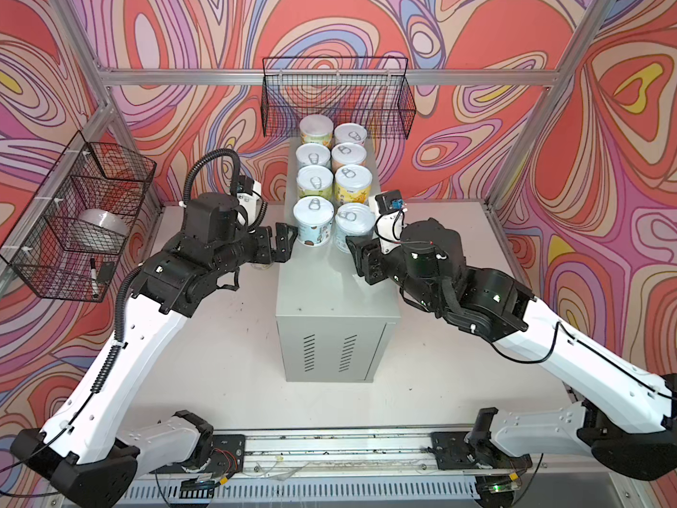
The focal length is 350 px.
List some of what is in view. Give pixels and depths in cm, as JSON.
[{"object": "blue white labelled can", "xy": [308, 153], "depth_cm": 76.0}, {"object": "orange green labelled can", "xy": [315, 128], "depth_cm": 78.6}, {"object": "pink labelled can", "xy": [344, 132], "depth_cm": 81.1}, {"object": "peach labelled can", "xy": [343, 153], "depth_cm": 76.3}]
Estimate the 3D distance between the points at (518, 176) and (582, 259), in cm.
38.7
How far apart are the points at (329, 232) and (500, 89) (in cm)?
71.4
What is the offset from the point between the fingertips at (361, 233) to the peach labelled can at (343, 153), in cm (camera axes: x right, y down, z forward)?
-2.2, -17.4, 12.0
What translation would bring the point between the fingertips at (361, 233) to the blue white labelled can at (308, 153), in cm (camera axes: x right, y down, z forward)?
-9.8, -17.3, 11.8
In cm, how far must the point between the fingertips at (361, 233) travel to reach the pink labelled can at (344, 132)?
28.9
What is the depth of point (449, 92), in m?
0.991
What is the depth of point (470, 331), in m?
0.438
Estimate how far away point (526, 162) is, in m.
1.100
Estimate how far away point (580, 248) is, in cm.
86.7
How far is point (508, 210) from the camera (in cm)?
119.8
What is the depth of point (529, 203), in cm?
108.6
